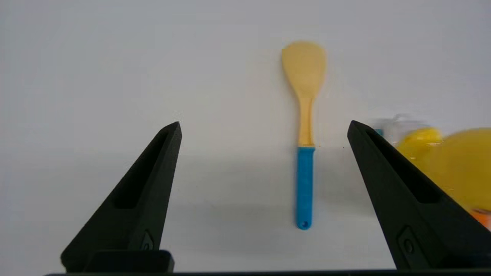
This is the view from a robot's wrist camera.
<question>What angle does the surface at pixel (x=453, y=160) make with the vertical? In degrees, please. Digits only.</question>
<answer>12</answer>
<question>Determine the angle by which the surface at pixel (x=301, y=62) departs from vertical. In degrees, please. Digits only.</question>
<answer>85</answer>
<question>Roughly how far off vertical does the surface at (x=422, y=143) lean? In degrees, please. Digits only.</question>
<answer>52</answer>
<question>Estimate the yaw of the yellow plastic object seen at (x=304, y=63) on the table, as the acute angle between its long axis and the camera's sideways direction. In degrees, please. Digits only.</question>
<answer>89</answer>
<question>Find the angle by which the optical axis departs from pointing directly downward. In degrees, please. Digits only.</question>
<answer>3</answer>
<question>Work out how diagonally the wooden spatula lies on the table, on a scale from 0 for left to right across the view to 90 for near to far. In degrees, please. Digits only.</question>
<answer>89</answer>
